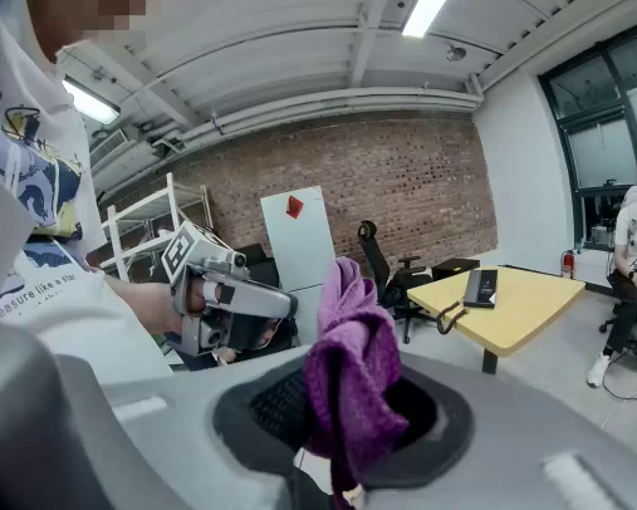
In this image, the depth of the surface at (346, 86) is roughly 1812 millimetres.
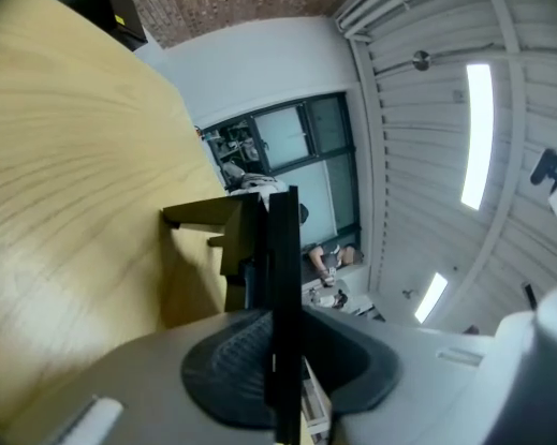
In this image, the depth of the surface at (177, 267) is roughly 129 millimetres.
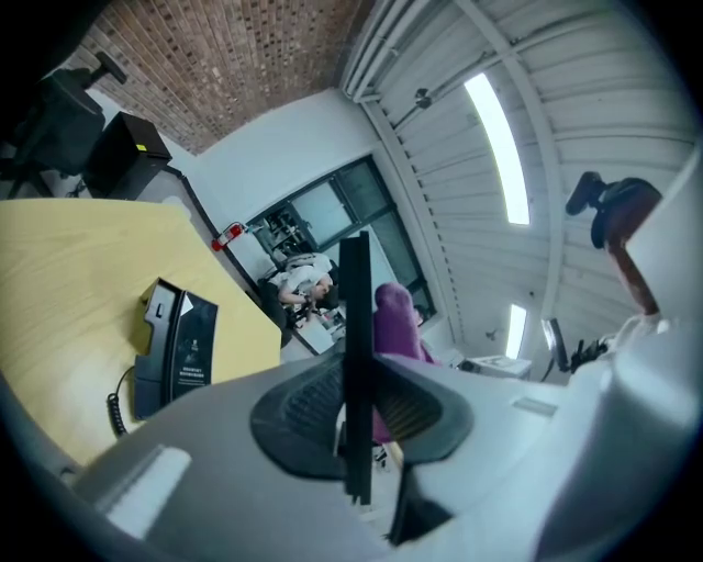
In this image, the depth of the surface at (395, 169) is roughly 2148 millimetres.
